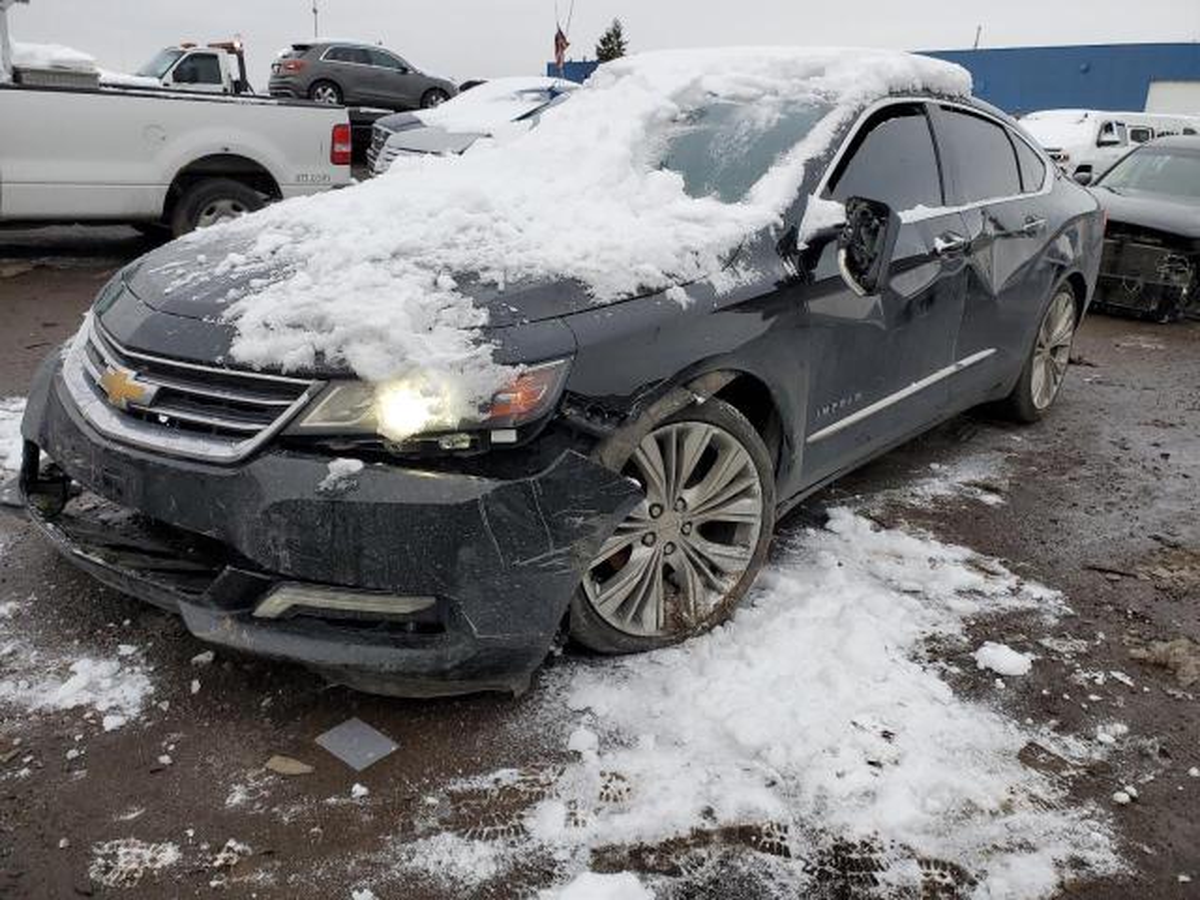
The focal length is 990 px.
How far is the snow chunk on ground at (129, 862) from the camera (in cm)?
215.0
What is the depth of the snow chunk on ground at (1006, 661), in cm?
309.0
